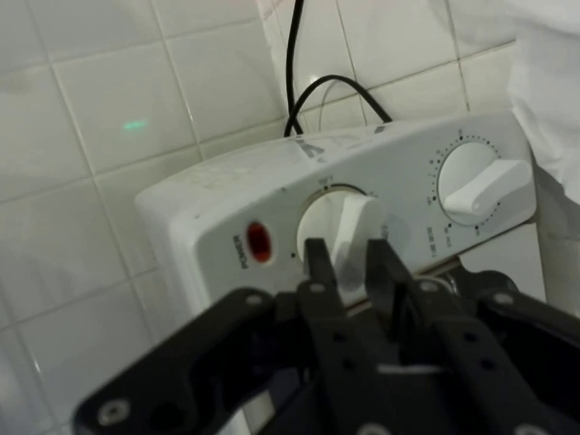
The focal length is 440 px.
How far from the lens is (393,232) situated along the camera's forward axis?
200 mm

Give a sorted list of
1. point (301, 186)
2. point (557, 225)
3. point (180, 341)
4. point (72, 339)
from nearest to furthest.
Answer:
point (180, 341), point (301, 186), point (557, 225), point (72, 339)

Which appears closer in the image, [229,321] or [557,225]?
[229,321]

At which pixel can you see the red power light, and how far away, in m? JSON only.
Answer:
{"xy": [259, 241], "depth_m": 0.176}

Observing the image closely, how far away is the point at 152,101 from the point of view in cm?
46.0

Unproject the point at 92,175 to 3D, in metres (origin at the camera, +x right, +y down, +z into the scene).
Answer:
(-0.199, -0.042, 0.438)

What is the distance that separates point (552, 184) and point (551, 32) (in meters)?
0.082

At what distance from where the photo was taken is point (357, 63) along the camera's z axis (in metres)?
0.381

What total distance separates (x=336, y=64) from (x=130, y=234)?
26.6 cm

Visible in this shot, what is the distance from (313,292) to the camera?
126 mm

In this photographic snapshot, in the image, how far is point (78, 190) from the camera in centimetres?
43.3

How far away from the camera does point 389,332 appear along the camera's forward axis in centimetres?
14.4

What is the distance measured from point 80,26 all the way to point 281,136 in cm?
23.6

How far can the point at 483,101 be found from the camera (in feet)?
0.928

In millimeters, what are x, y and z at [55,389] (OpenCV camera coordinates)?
(-235, 173, 434)

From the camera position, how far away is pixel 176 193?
0.270m

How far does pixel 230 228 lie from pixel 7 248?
34.3 cm

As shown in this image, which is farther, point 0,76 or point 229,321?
point 0,76
